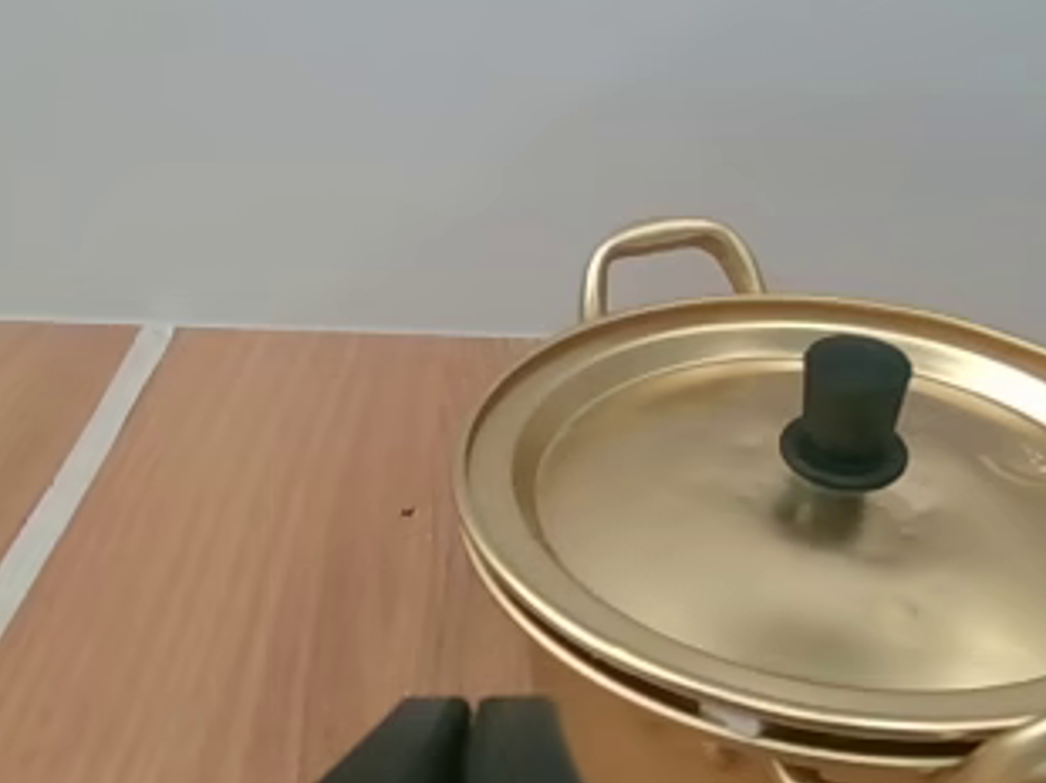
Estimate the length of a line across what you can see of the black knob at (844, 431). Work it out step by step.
Actual span ≈ 3.3 cm
Endpoints: (842, 491), (848, 335)
Span in the image = √((848 − 842)² + (491 − 335)²) = 156 px
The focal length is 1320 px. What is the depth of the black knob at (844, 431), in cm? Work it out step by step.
Depth = focal length × actual span / span in the image = 1320 × 3.3 / 156 = 27.9 cm
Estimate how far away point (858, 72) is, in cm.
44.3
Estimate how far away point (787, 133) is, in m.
0.454
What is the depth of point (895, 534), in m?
0.266
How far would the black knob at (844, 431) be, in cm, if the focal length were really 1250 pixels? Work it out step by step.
Depth = focal length × actual span / span in the image = 1250 × 3.3 / 156 = 26.4 cm
